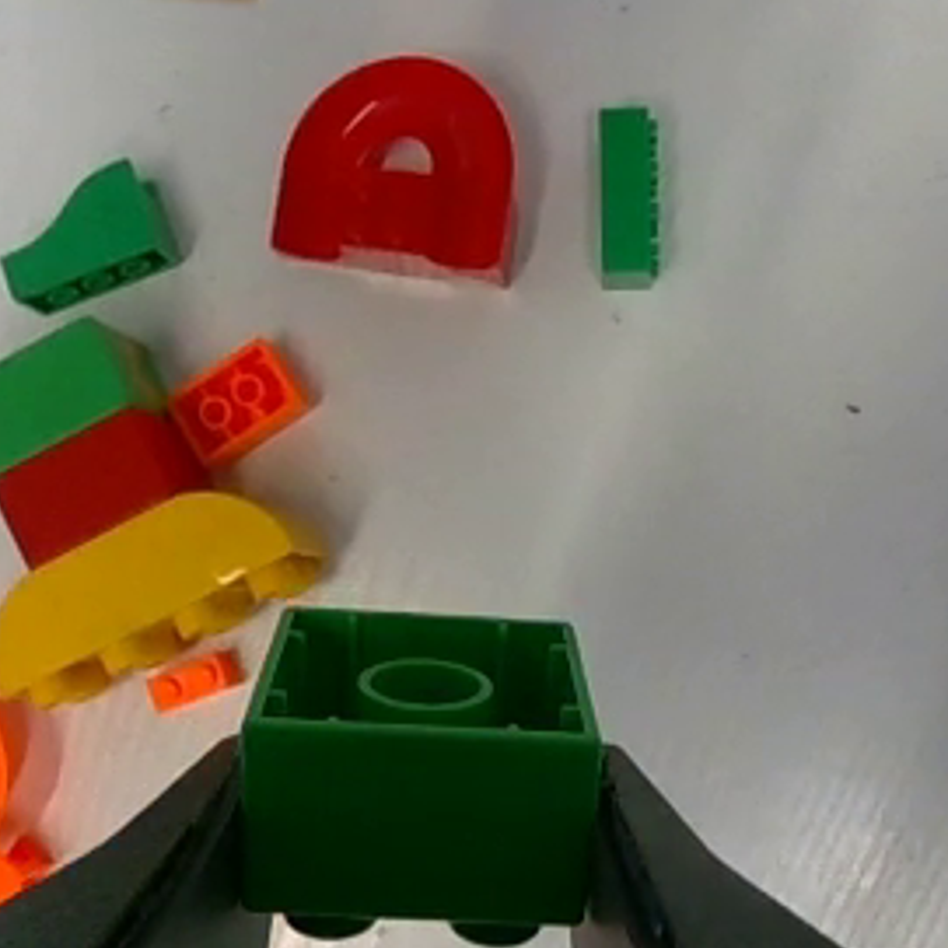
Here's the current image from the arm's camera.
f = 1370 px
Which way should a virtual pan shift the view, left or right, so that the small green brick seen at [627, 127] drifts toward the centre?
[A] left
[B] right
[B] right
Which half, bottom or top, does the small green brick seen at [627, 127] occupy after the frame is given a three-quarter turn anticlockwise?
[A] top
[B] bottom
[B] bottom
If both were identical tools, which would look smaller to this wrist camera, the green lego brick seen at [425, 753] or the small green brick seen at [627, 127]?
[A] the green lego brick
[B] the small green brick
[B] the small green brick
After rotating the image 180 degrees, would the small green brick seen at [627, 127] be shown lower than the green lego brick seen at [425, 753]?
[A] no
[B] yes
[B] yes
